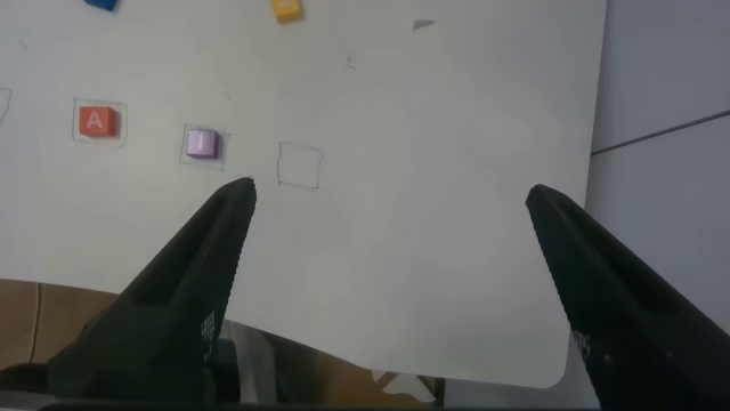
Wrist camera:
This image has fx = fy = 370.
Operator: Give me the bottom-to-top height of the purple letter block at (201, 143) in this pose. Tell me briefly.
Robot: It's 1.6 cm tall.
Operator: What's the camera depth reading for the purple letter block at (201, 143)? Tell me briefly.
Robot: Roughly 41.0 cm.
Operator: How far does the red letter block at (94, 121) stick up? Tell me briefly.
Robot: It stands 1.6 cm high.
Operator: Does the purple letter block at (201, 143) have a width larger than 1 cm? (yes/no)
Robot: Yes.
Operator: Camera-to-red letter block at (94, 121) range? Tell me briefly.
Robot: The depth is 39.8 cm.
